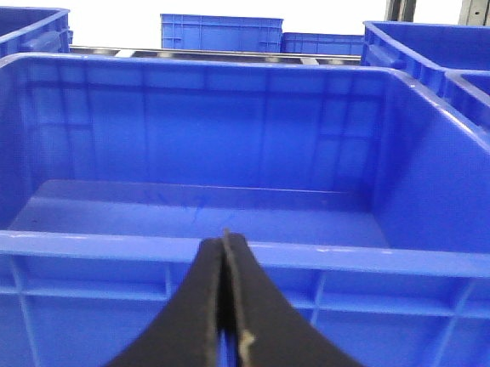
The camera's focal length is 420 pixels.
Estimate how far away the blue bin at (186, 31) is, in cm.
148.9
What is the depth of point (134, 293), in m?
0.196
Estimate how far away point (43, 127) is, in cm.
49.5
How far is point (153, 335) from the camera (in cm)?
7.0
